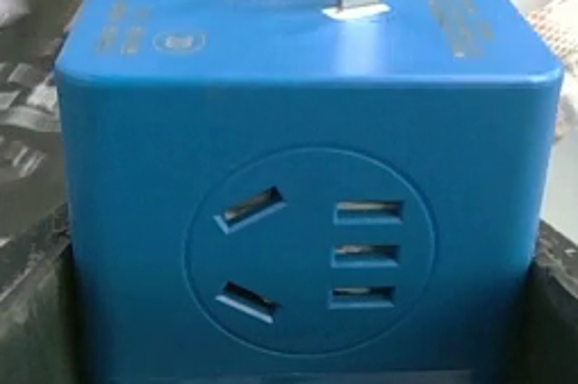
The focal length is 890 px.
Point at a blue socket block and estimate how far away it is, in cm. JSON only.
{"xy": [306, 189], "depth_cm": 10.6}
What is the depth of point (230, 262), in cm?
10.9
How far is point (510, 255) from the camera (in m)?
0.112
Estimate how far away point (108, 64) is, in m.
0.101
